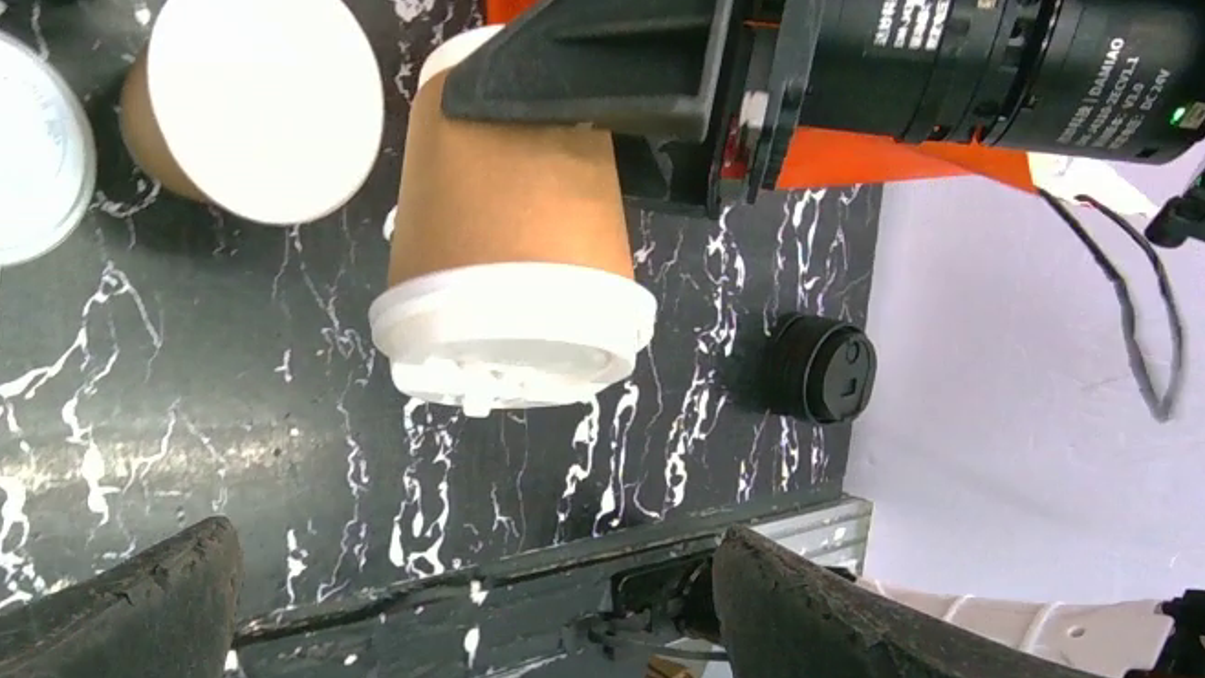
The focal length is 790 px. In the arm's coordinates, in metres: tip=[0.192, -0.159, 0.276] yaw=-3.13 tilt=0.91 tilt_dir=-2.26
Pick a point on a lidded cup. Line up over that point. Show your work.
Lidded cup: at (513, 231)
Where the gripper would land: (99, 375)
Gap right in the image ≈ 0.062 m
Gap up in the image ≈ 0.057 m
Image right, in the arm's axes = (cos(yaw), sin(yaw)) = (cos(-3.13), sin(-3.13)) = (-1.000, -0.012)
Image up, in the arm's axes = (-sin(yaw), cos(yaw)) = (0.012, -1.000)
Move = gap right · image right + gap up · image up = 0.062 · (-1.000, -0.012) + 0.057 · (0.012, -1.000) = (-0.061, -0.058) m
New position = tip + move = (0.192, -0.159) + (-0.061, -0.058) = (0.131, -0.217) m
Distance to move = √((-0.061)² + (-0.058)²) = 0.084 m
Lined up before the move (within 0.02 m)? 0.084 ≥ 0.02, so no
